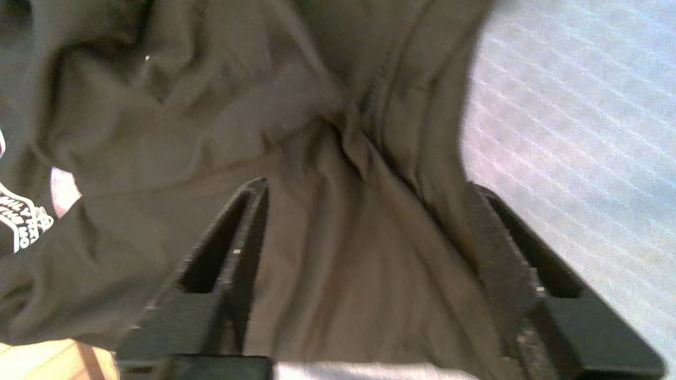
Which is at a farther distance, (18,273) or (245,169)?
(18,273)

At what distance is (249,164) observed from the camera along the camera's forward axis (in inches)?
6.79

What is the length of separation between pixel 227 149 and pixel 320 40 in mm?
67

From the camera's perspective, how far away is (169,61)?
0.165 meters

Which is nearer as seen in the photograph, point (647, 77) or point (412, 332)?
point (647, 77)

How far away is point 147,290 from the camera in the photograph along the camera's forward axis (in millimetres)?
225

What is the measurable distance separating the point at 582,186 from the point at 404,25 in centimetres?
9.5

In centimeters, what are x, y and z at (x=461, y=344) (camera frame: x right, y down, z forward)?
(6.0, 7.4, 16.7)

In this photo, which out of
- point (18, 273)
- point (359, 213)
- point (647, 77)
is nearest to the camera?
point (647, 77)

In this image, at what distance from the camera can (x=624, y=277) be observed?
0.141 meters

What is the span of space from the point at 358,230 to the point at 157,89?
124 millimetres

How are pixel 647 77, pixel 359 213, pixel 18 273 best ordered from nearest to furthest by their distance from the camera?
pixel 647 77
pixel 359 213
pixel 18 273

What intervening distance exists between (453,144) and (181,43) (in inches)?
5.27

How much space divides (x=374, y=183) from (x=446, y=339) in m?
0.084

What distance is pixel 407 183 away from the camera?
0.155 meters

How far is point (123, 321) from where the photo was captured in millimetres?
236

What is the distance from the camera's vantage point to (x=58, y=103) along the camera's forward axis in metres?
0.191

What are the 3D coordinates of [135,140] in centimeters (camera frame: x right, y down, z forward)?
(-11.2, -2.9, 18.7)

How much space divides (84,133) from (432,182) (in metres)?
0.193

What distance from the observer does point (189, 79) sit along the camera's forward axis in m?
0.167

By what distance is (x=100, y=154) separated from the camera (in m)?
0.195

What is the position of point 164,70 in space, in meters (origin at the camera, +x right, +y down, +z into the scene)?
(-0.086, -0.060, 0.167)

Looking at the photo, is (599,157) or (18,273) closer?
(599,157)
